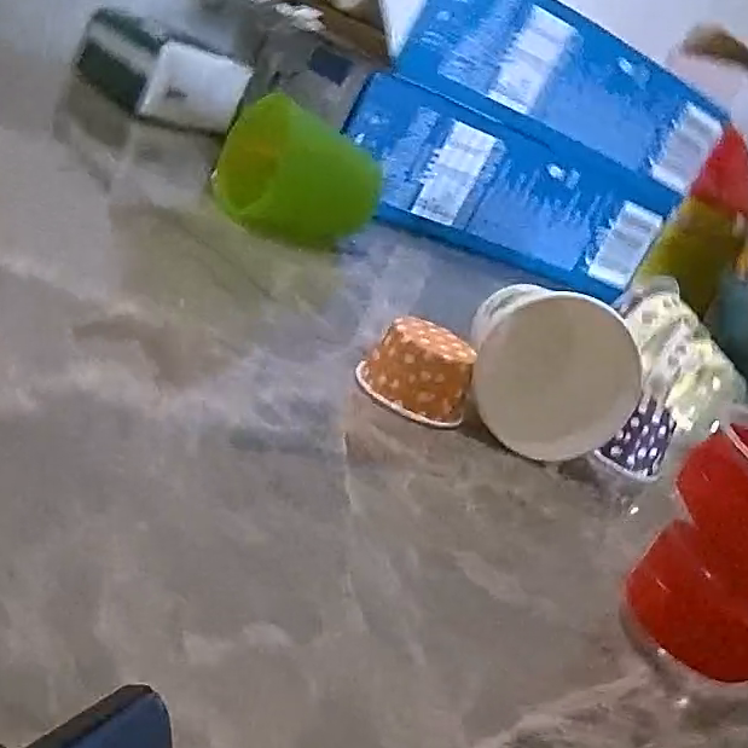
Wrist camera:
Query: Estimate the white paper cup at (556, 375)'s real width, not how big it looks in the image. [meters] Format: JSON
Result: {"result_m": 0.072}
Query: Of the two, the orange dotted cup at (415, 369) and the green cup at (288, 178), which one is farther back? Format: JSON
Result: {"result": "green cup"}
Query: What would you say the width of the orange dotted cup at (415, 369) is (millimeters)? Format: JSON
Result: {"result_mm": 42}
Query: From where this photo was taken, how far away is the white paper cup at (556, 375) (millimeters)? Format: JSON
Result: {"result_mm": 370}
